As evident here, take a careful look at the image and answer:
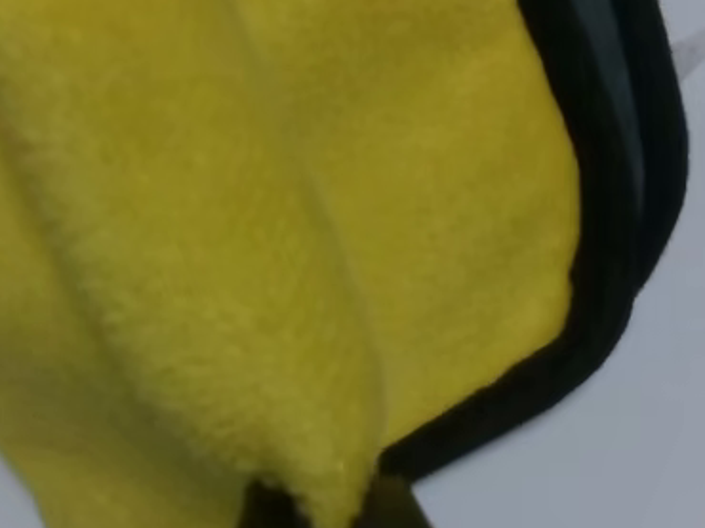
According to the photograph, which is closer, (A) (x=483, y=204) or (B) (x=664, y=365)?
(A) (x=483, y=204)

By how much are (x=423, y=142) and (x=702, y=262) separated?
0.261 ft

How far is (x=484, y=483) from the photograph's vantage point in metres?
0.255

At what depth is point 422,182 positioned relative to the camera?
8.31 inches

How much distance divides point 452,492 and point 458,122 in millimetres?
86

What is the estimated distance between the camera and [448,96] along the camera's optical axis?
212 millimetres

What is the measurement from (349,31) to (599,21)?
0.050 metres

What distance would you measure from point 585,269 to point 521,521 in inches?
2.60

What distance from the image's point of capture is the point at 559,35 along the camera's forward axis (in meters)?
0.217

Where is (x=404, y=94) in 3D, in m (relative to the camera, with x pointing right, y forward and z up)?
(0.009, 0.209, 0.030)

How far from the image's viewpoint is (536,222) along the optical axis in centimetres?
22.0

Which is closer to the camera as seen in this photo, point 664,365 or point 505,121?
point 505,121

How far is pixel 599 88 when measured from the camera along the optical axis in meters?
0.220

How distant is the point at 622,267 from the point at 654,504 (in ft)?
0.226

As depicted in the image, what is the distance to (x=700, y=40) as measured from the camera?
0.245m

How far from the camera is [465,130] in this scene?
0.213m

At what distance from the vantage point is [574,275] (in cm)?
22.5

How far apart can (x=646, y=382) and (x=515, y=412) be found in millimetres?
43

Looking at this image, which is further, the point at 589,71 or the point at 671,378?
the point at 671,378

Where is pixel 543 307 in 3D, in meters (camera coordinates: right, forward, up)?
(0.037, 0.225, -0.008)

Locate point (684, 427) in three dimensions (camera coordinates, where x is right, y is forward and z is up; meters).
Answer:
(0.073, 0.263, -0.036)
